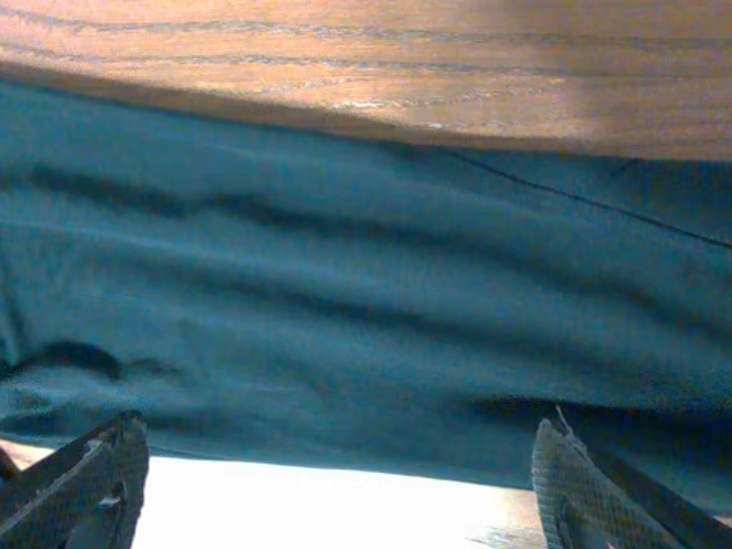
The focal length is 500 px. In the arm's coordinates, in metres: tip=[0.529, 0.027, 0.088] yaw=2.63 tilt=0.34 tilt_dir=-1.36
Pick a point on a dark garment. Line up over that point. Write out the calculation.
Dark garment: pixel (343, 299)
Going straight down, the gripper lands at: (400, 321)
Gap right in the image ≈ -0.022 m
Gap up in the image ≈ 0.007 m
Image right, in the arm's axes = (cos(yaw), sin(yaw)) = (cos(2.63), sin(2.63)) = (-0.872, 0.490)
Image up, in the arm's axes = (-sin(yaw), cos(yaw)) = (-0.490, -0.872)
Move = gap right × image right + gap up × image up = -0.022 × (-0.872, 0.490) + 0.007 × (-0.490, -0.872) = (0.016, -0.017) m
Target = tip + move = (0.529, 0.027) + (0.016, -0.017) = (0.545, 0.010) m
Length of the move = √(0.016² + (-0.017)²) = 0.023 m
Already lined up (within 0.02 m)? 0.023 ≥ 0.02, so no
